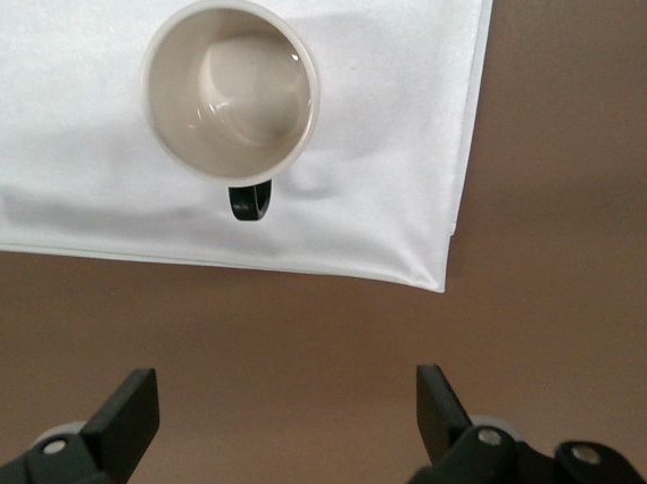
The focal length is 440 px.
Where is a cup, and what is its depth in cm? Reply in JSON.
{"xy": [230, 83], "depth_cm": 30.9}
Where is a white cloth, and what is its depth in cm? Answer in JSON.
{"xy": [60, 170], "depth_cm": 33.6}
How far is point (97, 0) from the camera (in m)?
0.297
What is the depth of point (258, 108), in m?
0.312
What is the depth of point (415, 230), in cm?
32.5
